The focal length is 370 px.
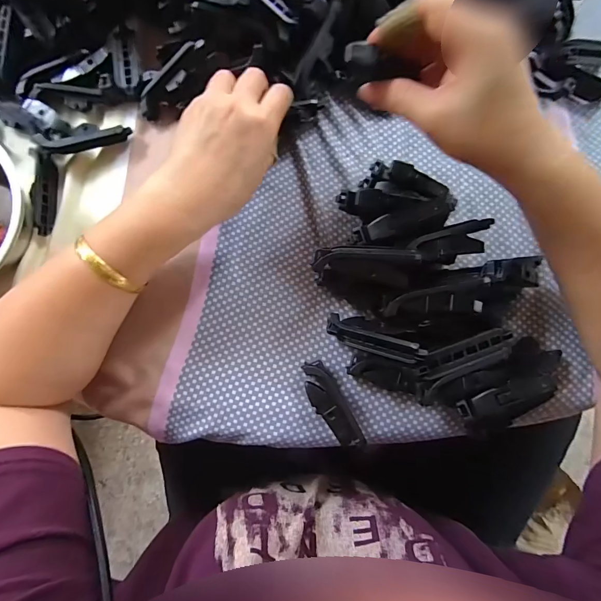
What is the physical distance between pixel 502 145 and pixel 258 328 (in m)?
0.200

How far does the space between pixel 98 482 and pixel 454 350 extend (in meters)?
1.128

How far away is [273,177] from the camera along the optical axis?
1.009 ft

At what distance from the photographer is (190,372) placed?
0.282m

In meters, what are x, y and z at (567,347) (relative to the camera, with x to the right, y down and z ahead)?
(0.206, 0.036, 0.294)

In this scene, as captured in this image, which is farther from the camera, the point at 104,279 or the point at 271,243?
the point at 271,243

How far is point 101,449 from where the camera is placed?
1034mm

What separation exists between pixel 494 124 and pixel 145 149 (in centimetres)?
26.1

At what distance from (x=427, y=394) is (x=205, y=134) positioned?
0.228 metres

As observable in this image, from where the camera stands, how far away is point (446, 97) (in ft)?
0.678

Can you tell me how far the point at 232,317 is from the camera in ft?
0.948

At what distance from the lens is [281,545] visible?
0.855 ft

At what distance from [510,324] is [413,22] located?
8.74 inches

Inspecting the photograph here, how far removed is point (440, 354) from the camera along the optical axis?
256 mm

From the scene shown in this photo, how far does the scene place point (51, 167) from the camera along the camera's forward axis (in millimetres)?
299

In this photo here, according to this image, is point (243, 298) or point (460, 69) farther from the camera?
point (243, 298)

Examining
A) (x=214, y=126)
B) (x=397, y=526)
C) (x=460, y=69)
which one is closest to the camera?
(x=460, y=69)

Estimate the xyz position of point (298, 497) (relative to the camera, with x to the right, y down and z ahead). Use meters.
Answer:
(-0.003, 0.164, 0.312)

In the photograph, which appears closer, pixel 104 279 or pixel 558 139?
pixel 558 139

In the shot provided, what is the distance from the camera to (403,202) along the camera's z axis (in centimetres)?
25.8

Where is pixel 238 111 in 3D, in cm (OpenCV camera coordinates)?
(-4.1, -12.2, 23.1)

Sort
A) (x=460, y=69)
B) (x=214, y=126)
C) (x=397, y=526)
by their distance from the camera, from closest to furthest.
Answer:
(x=460, y=69), (x=214, y=126), (x=397, y=526)

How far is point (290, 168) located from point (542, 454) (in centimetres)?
44.8
